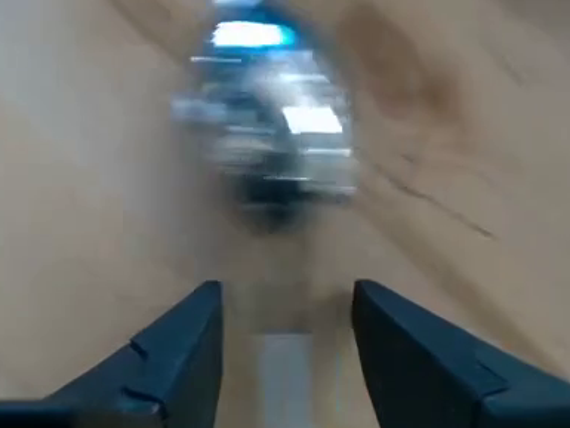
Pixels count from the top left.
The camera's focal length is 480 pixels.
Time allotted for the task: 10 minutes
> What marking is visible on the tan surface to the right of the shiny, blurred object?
A thin dark line
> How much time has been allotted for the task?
10 minutes
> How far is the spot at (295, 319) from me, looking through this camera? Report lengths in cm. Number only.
10.8
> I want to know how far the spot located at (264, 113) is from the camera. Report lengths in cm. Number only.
10.1
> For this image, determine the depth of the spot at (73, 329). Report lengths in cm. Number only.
10.2
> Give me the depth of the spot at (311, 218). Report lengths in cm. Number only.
10.8
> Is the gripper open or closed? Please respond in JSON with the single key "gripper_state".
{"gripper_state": "open"}
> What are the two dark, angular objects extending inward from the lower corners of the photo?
Gripper fingers
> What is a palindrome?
A palindrome is a word or phrase that reads the same forwards and backwards.
